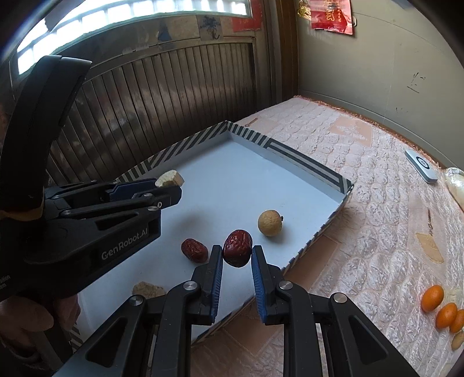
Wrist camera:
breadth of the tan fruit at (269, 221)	0.9 inches
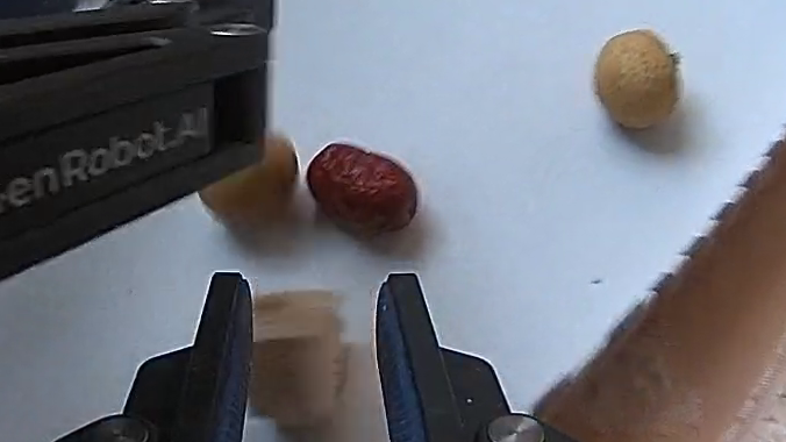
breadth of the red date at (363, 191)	0.7 inches
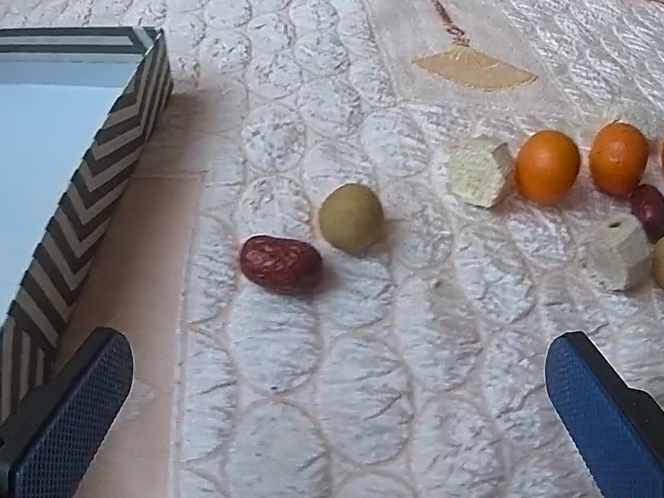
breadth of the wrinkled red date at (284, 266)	0.7 inches
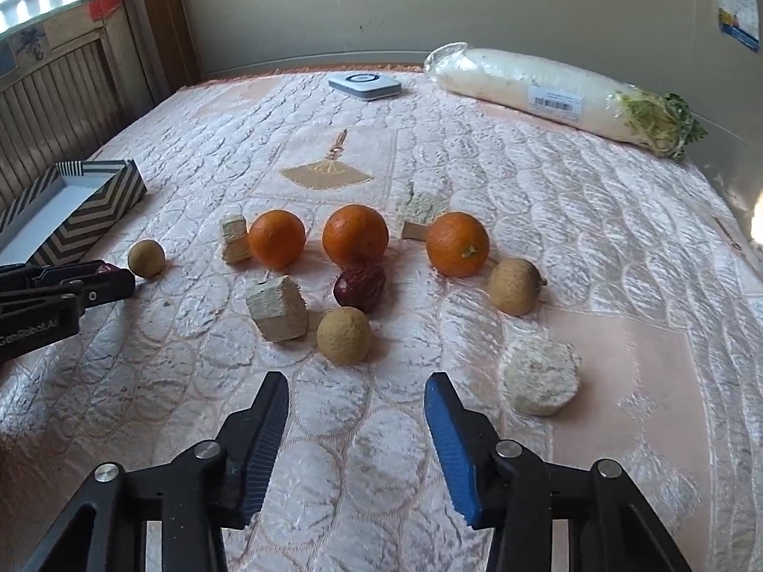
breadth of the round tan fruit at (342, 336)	0.9 inches
